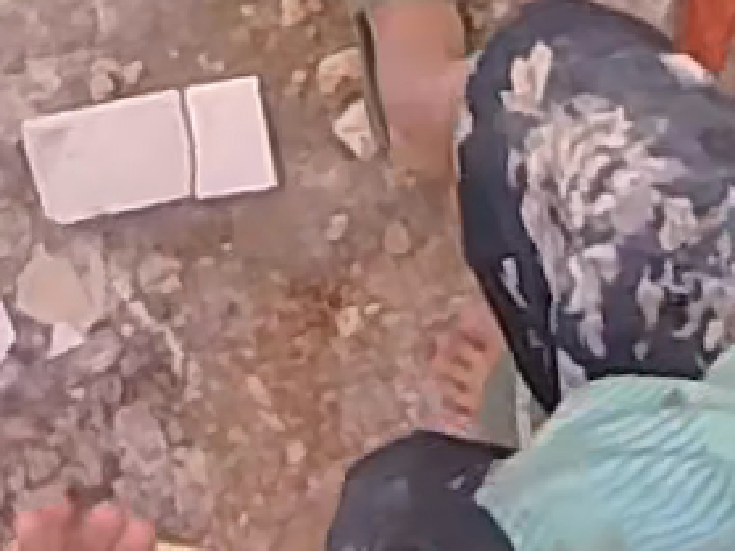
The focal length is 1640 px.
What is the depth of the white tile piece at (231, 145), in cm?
143.5
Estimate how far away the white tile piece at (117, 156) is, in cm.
142.6
